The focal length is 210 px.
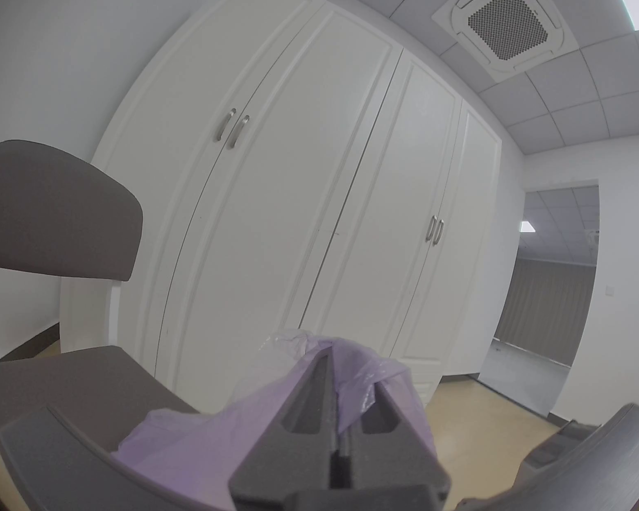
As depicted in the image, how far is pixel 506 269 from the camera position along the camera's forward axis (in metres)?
1.821

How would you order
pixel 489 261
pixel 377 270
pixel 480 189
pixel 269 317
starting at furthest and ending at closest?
pixel 489 261 > pixel 480 189 > pixel 377 270 > pixel 269 317

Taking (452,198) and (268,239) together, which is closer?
(268,239)

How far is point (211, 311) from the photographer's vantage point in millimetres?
574

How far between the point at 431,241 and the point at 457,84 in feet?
6.234

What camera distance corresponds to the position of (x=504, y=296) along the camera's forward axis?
6.079 ft

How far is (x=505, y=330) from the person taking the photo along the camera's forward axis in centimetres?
441.7

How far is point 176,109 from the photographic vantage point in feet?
1.554

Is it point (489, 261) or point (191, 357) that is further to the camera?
point (489, 261)

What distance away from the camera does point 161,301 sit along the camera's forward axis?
530mm

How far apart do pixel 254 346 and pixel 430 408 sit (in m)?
1.470

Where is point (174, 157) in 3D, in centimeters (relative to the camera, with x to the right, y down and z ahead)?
(-41.2, -26.6, 49.6)

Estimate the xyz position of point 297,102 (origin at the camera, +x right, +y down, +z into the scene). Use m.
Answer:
(-0.079, -0.477, 0.568)

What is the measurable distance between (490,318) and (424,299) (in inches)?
70.72

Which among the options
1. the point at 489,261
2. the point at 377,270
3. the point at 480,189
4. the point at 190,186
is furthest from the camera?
the point at 489,261

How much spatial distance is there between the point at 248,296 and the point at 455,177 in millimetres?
935

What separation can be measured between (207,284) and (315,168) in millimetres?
463

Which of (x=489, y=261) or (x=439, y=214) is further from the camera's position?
(x=489, y=261)

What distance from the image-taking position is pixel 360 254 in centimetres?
68.4

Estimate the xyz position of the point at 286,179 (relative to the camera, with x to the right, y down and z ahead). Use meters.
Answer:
(-0.097, -0.220, 0.593)

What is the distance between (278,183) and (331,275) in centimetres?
32.0

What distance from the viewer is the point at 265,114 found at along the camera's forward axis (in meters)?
0.548

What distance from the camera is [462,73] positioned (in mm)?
1329
